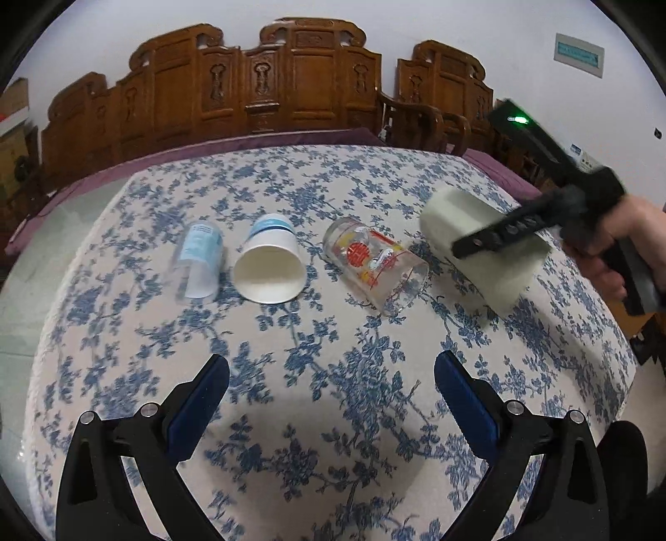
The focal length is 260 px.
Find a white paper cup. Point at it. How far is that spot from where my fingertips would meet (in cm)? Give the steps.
Where the fingertips would meet: pixel (332, 349), depth ≈ 13.1 cm
White paper cup: pixel (269, 273), depth ≈ 23.7 cm
Forward = object depth - fingertip depth = 23.7 - 13.1 = 10.6 cm
Right of the fingertips ≈ -5.9 cm
Down from the fingertips ≈ -4.4 cm
Total distance = √(forward² + right² + down²) = √(10.6² + (-5.9)² + (-4.4)²) = 12.9 cm
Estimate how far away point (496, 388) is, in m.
0.201
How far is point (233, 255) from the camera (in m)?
0.297
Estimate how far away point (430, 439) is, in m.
0.171
